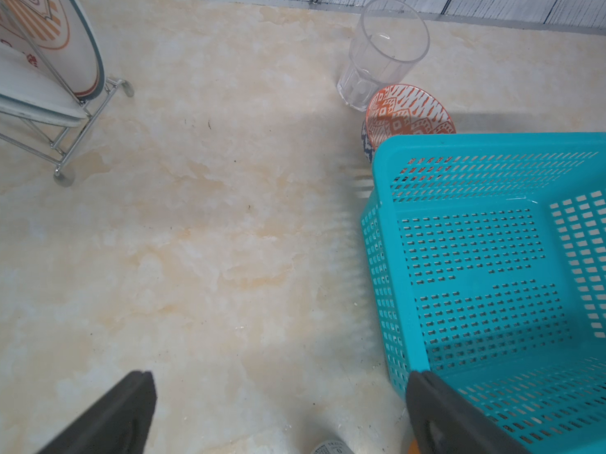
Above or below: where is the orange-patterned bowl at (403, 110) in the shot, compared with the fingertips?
Above
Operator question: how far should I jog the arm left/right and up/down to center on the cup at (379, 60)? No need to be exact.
Right by 116 mm and up by 97 mm
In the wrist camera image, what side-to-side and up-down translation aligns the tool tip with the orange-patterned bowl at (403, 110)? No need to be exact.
Right by 162 mm and up by 48 mm
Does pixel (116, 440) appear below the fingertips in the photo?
Yes
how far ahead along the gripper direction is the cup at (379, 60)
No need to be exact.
274 mm
